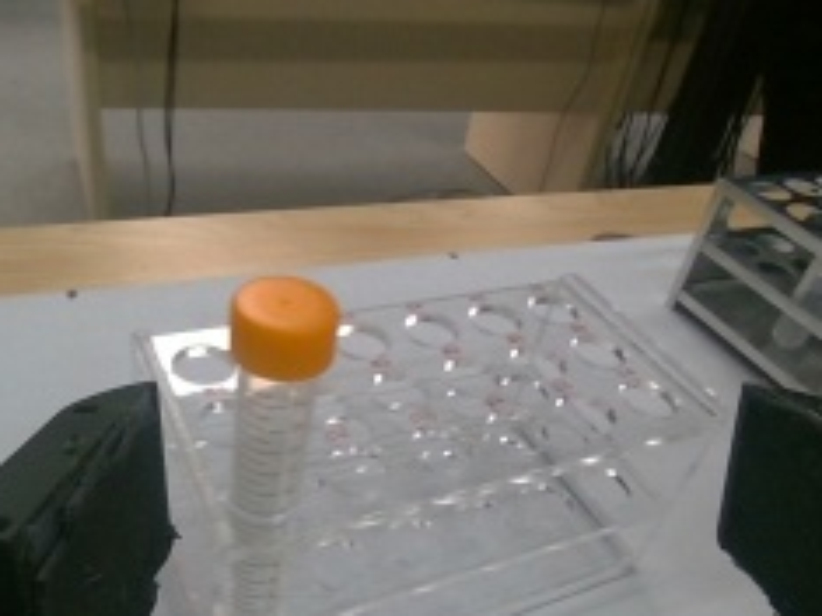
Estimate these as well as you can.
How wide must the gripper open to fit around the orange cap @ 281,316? It measures about 0.8 inches.
